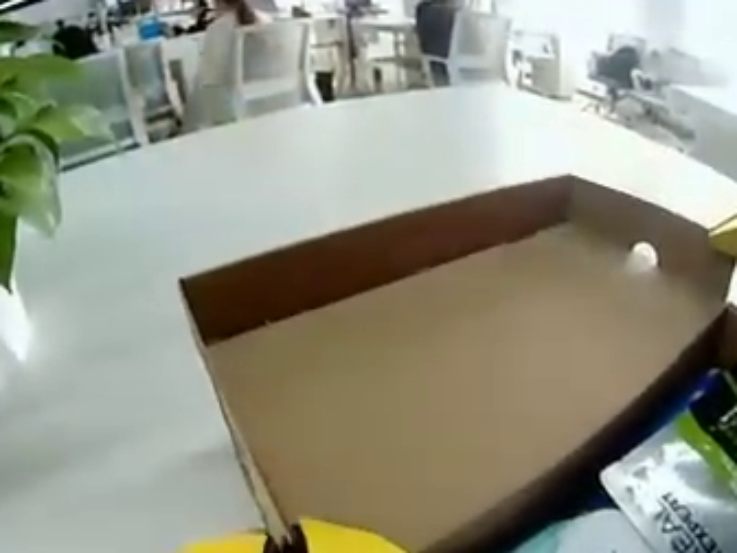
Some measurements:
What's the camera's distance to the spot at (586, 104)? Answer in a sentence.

It's about 404.9 cm away.

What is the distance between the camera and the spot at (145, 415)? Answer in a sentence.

That's 27.5 cm.

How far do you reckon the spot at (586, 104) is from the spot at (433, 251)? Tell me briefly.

approx 467.4 cm

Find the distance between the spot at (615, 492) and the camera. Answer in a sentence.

It's about 17.3 cm away.

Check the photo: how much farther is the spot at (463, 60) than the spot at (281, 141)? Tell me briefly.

Around 198.8 cm, I think.

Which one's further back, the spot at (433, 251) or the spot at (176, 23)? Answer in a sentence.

The spot at (176, 23) is further.

